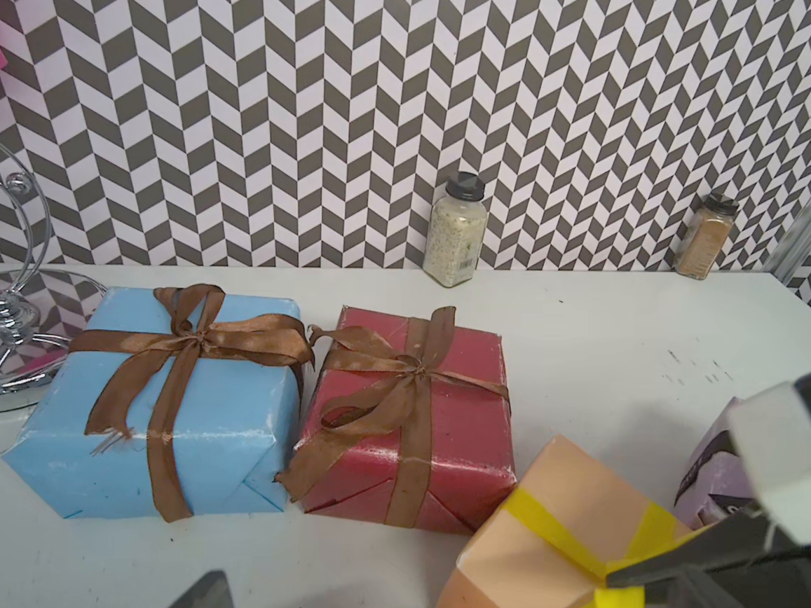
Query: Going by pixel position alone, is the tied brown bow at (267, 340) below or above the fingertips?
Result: above
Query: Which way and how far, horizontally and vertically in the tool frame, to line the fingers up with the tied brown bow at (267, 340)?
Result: left by 10.4 centimeters; down by 7.8 centimeters
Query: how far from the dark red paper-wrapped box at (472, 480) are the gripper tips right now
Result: about 20.9 centimeters
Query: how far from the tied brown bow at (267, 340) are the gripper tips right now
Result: about 25.4 centimeters
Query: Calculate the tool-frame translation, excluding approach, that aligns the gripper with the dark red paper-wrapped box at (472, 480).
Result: right by 3.4 centimeters; down by 13.5 centimeters
